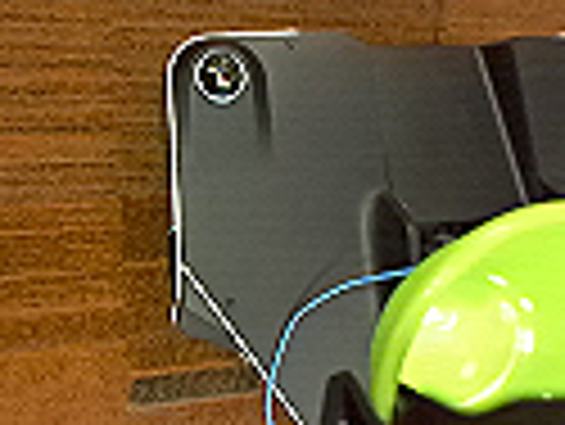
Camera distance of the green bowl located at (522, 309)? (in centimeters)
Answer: 13.7 cm.
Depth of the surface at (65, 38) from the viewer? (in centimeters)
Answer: 58.2 cm.
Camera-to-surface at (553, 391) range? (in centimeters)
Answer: 13.3 cm.
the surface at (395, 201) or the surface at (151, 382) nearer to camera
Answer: The surface at (395, 201).
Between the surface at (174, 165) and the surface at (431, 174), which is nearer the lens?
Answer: The surface at (174, 165).
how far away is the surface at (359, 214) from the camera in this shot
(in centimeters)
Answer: 43.6 cm.
